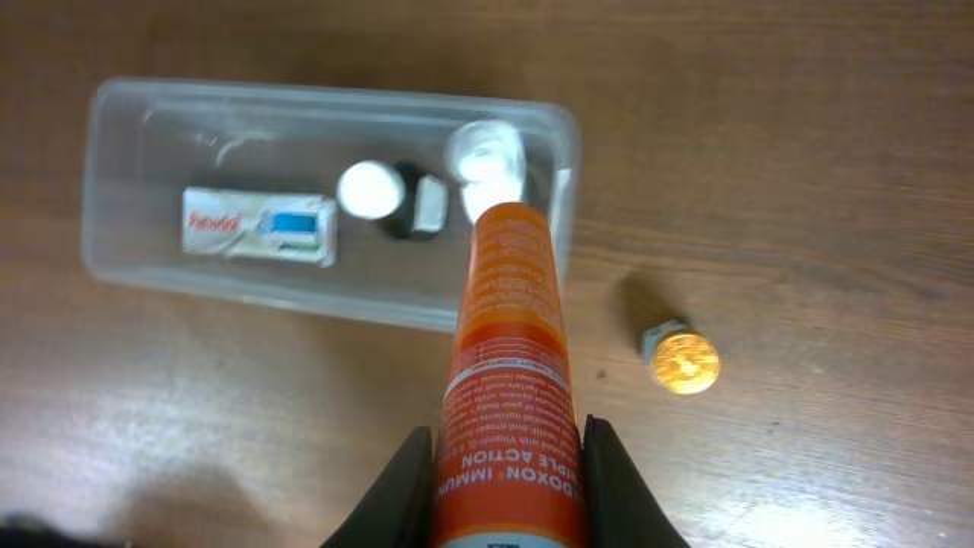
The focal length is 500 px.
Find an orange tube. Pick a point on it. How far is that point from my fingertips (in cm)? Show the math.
Where the fingertips would meet: pixel (481, 453), depth ≈ 9.5 cm
Orange tube: pixel (509, 448), depth ≈ 7.5 cm
Ahead = object depth − fingertip depth = 7.5 − 9.5 = -2.0 cm
Right of the fingertips ≈ 0.4 cm
Down from the fingertips ≈ -0.8 cm
Straight-line distance = √(ahead² + right² + down²) = √((-2.0)² + 0.4² + (-0.8)²) = 2.2 cm
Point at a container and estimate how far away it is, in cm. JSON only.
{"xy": [251, 137], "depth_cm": 41.7}
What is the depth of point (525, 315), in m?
0.104
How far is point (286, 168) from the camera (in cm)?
41.2
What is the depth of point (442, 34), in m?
0.386
